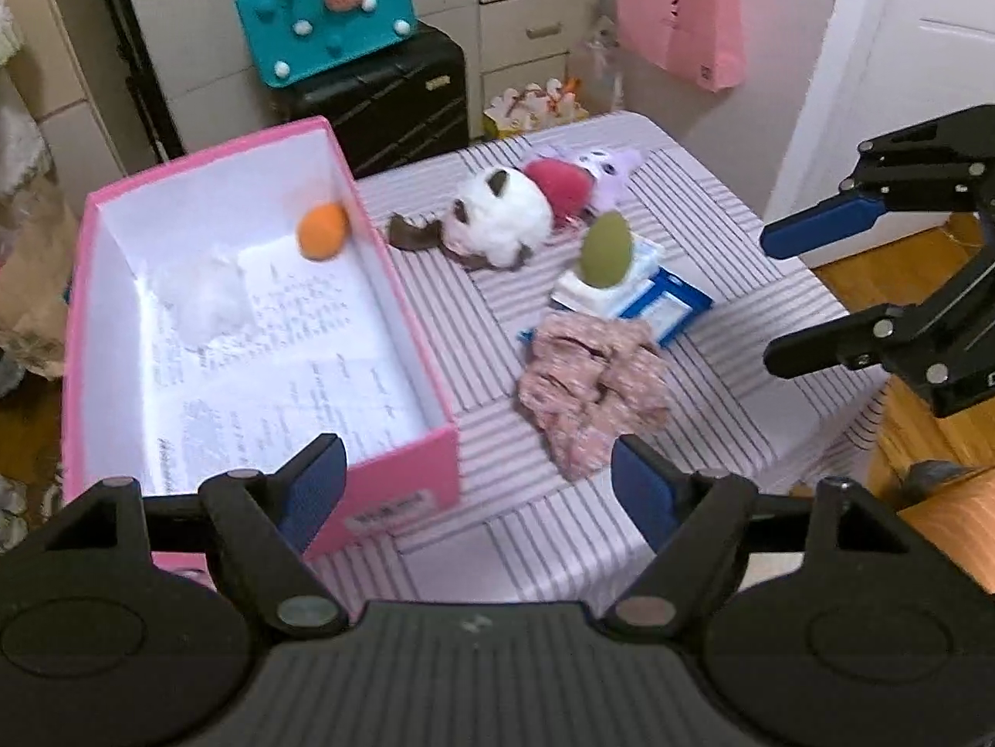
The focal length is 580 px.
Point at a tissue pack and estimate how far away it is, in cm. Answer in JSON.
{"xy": [668, 305], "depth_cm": 41.9}
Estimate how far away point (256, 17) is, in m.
0.792
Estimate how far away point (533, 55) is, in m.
1.339
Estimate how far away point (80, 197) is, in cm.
110.8
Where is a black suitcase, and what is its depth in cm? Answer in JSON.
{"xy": [390, 96], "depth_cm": 97.9}
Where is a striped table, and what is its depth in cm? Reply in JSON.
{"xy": [529, 552], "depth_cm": 32.1}
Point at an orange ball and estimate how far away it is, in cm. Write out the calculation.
Pixel: (323, 229)
Endpoints: (317, 206), (330, 259)
Span in the image = sqrt((330 - 317)^2 + (259 - 206)^2) = 55 px
True span: about 4.5 cm
Depth = focal length * true span / span in the image = 580 * 4.5 / 55 = 47.5 cm
